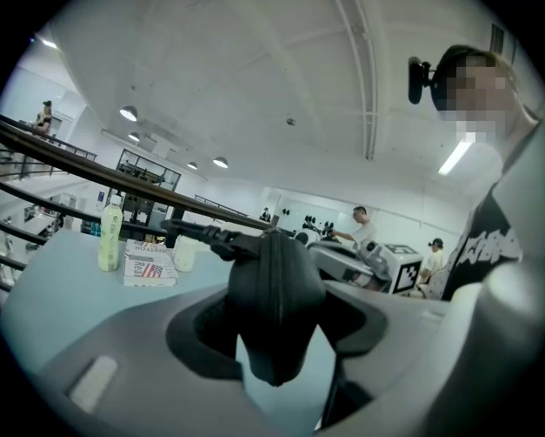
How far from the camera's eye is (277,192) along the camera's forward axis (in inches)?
231.99

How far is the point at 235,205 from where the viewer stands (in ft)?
17.865

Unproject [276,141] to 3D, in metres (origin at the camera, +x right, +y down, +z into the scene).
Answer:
(0.129, -2.550, 3.952)

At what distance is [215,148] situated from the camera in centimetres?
525.9

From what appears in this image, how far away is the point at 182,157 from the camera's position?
17.974ft

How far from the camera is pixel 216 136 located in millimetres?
4400

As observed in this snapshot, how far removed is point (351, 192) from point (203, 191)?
692.1cm

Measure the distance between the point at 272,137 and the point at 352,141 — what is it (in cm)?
239.4

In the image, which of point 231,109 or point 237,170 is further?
point 237,170

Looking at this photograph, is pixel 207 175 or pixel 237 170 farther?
pixel 207 175

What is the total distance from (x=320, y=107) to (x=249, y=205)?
12.780 feet

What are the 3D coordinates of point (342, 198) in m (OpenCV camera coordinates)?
(1.785, -0.526, 3.092)

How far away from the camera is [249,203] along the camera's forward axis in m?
5.077

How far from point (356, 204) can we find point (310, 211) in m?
2.619

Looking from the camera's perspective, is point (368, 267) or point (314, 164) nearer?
point (368, 267)

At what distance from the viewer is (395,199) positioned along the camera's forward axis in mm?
2370

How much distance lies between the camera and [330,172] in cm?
332.8
